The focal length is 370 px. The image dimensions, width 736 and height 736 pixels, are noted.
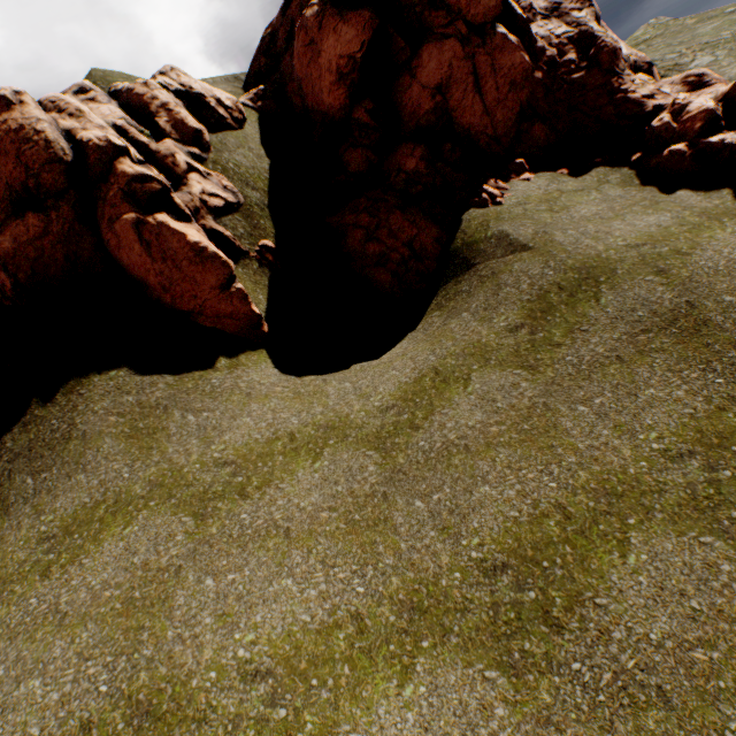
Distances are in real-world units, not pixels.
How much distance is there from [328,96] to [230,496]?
11.5m

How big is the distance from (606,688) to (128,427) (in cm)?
819

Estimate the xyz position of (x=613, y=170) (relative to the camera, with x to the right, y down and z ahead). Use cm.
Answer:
(678, -544, 1016)

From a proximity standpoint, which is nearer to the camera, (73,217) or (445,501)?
(445,501)

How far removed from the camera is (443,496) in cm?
555

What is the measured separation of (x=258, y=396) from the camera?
25.3 ft

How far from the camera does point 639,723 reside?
141 inches

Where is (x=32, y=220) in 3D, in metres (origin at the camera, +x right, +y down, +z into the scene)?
(-6.91, -3.05, 7.59)

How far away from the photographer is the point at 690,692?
11.9 ft

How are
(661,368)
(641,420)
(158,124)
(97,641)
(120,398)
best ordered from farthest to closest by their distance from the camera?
1. (158,124)
2. (120,398)
3. (661,368)
4. (641,420)
5. (97,641)

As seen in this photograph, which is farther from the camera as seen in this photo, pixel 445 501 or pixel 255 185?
pixel 255 185

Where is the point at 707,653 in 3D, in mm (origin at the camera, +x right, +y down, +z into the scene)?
(3474, 2921, 3762)

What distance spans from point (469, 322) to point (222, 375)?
5493 mm

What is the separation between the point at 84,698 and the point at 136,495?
2702mm

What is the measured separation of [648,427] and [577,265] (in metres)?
3.61

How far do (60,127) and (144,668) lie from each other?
406 inches

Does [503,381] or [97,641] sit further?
[503,381]

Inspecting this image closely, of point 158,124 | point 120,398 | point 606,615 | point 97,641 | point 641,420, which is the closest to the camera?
point 606,615

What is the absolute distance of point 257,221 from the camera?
10.2 m

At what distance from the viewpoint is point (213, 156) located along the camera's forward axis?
34.0 ft

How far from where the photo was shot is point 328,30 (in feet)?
33.4

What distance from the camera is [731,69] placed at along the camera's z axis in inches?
882

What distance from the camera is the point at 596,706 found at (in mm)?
3742
